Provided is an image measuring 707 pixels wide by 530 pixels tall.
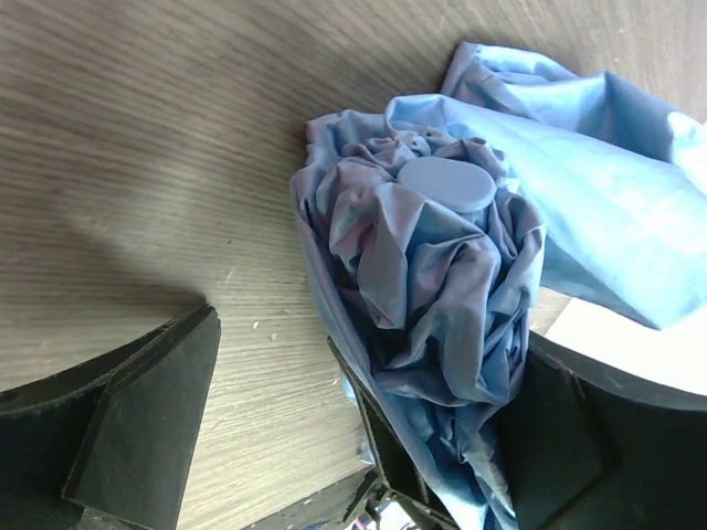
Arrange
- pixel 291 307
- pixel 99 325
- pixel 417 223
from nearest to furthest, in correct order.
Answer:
pixel 417 223, pixel 99 325, pixel 291 307

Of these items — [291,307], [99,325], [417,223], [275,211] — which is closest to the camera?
[417,223]

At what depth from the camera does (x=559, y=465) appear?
0.088 m

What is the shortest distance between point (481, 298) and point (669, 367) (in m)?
0.668

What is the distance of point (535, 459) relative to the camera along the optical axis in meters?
0.100

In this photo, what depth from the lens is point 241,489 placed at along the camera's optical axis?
9.82 inches

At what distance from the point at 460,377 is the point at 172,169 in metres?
0.089

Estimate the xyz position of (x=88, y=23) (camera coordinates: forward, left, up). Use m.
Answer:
(0.085, 0.053, 0.049)

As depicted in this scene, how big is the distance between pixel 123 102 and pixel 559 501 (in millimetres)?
128

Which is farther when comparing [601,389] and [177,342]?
[177,342]

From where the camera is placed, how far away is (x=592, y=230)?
0.153m

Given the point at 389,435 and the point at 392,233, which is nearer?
the point at 392,233

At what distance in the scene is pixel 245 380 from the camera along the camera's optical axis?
19.0cm

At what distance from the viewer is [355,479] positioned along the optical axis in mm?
398

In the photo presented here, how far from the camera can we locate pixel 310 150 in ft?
0.408

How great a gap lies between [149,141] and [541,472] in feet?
0.396

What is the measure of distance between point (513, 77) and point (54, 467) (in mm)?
183

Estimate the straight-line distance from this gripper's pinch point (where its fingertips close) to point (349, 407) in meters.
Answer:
0.161

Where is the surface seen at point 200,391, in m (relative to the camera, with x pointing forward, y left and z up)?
(0.133, 0.047, -0.038)

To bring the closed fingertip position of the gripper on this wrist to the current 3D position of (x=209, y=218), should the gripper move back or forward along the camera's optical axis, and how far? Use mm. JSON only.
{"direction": "back", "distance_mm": 19}

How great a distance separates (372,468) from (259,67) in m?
0.397

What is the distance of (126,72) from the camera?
3.71 inches

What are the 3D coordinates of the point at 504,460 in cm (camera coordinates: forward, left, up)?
(11.8, -4.1, -5.3)

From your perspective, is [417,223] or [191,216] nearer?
[417,223]

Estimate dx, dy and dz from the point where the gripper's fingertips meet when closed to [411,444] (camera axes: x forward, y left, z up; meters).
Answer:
(-0.037, -0.018, -0.028)

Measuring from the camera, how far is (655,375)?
1.996 ft

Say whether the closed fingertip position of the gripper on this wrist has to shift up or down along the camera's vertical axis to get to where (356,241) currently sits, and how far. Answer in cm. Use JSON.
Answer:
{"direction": "up", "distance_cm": 2.5}
